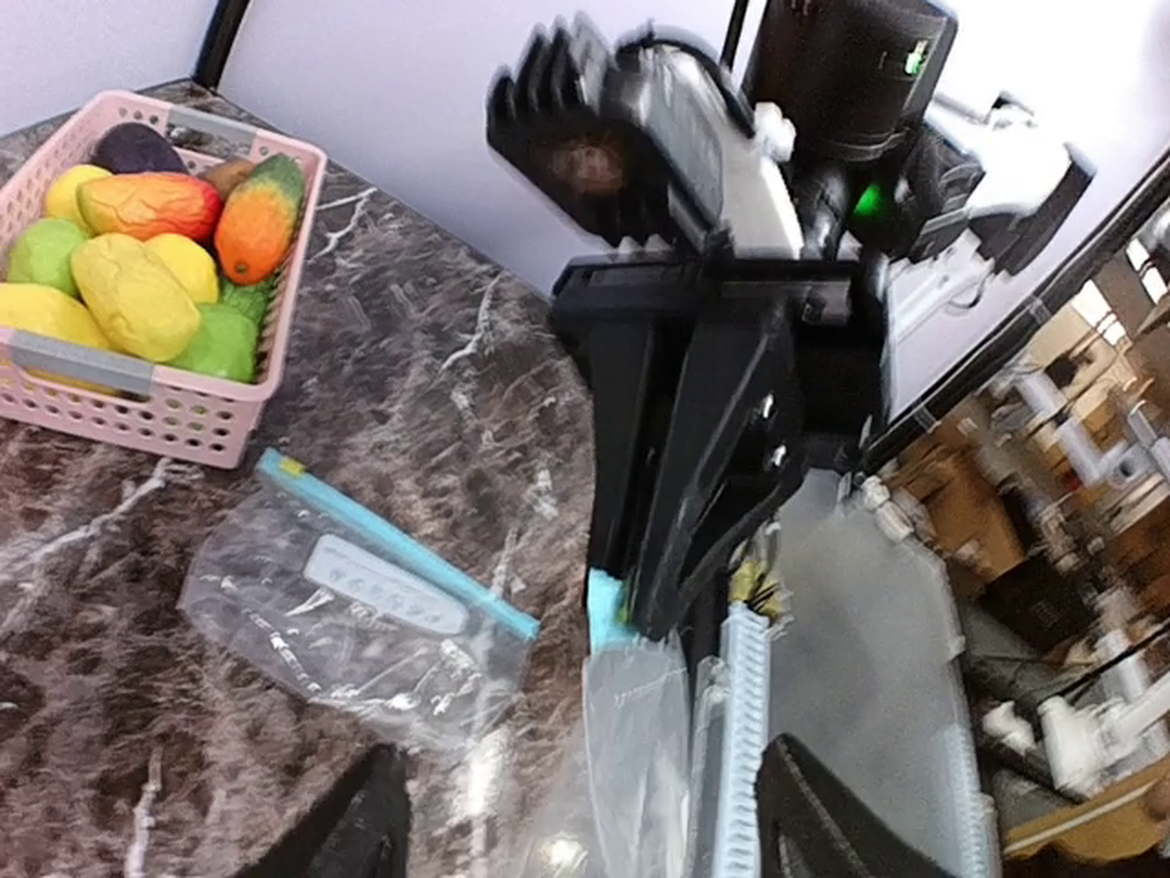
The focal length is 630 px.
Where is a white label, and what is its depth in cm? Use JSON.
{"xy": [339, 566], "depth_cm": 31.4}
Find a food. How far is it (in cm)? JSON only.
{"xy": [262, 211], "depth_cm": 35.0}
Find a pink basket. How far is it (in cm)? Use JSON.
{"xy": [172, 412], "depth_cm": 28.5}
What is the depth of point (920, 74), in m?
0.150
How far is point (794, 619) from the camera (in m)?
0.556
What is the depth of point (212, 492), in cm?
32.4
